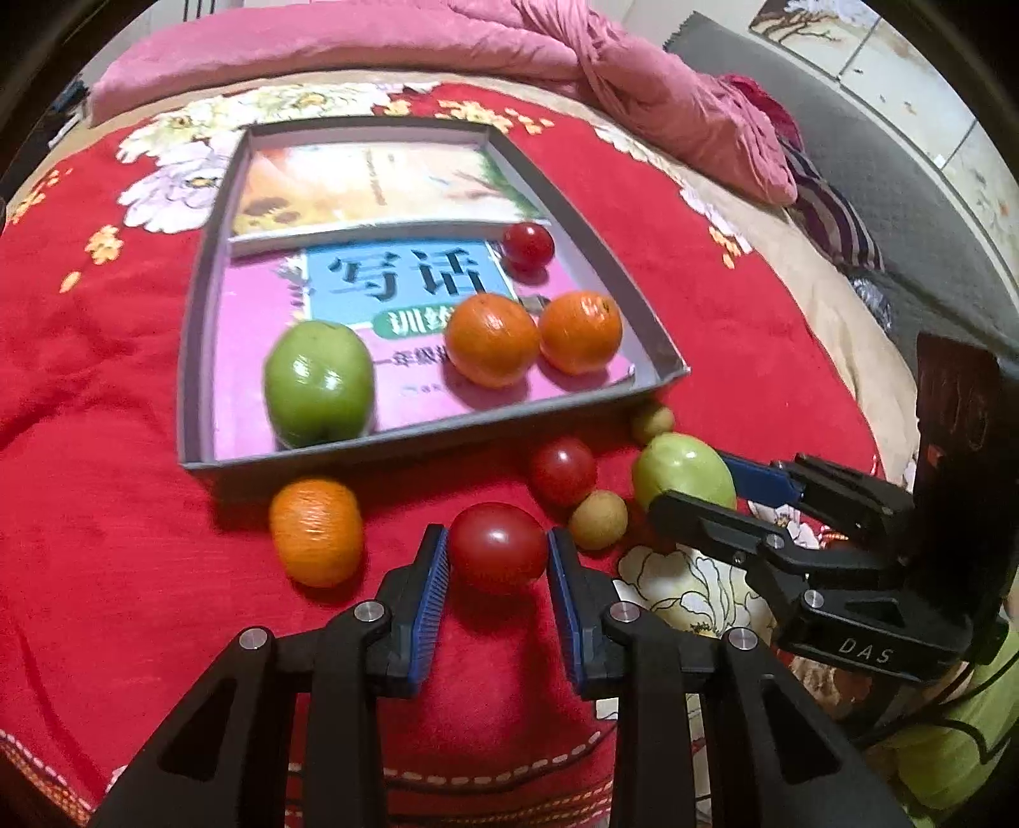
Suppose the left side of the image were blacked out. Would the part of the shallow grey box located at <191, 356> be hidden? -> yes
Suppose the right side of the image were blacked out. Would the part of the shallow grey box located at <191, 356> be hidden? -> no
